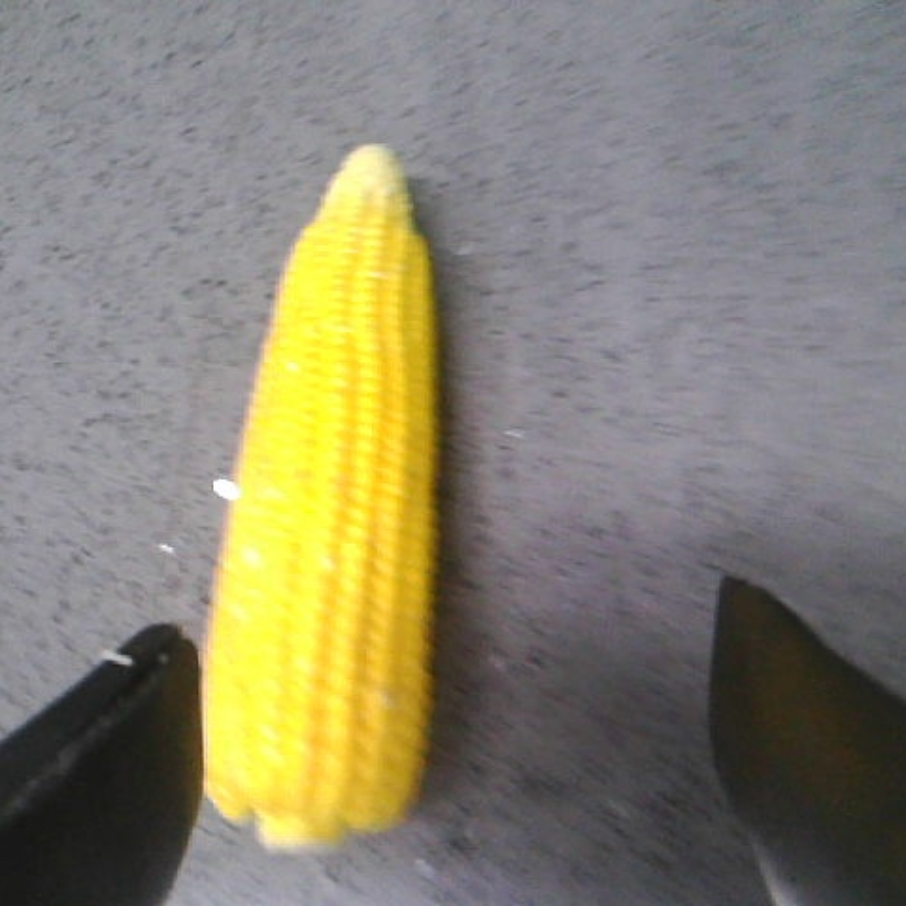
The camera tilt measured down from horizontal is 67 degrees.
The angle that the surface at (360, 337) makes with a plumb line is 75 degrees.
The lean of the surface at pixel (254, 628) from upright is 72 degrees.
